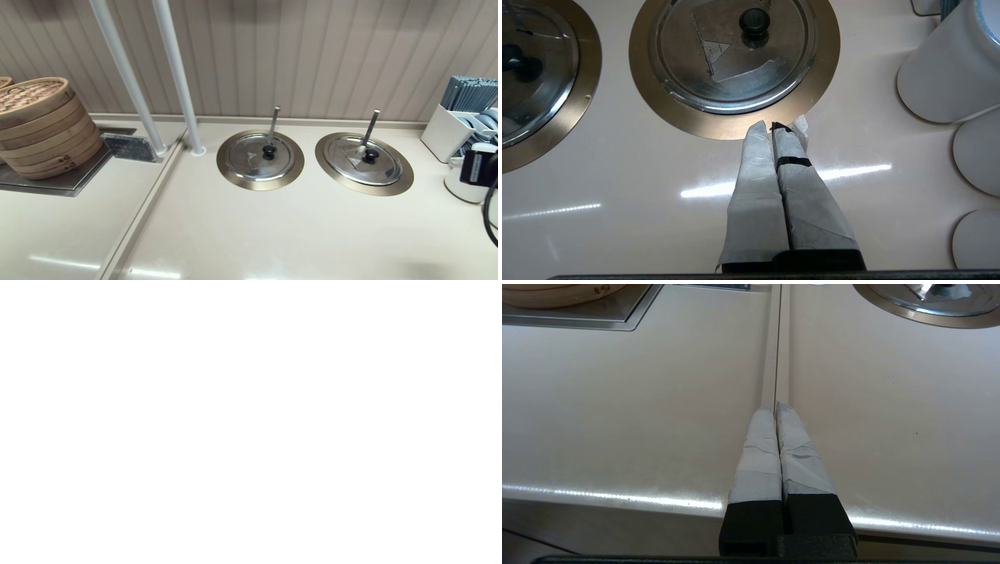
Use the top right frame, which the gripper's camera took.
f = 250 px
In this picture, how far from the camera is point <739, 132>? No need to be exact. Roughly 0.33 meters.
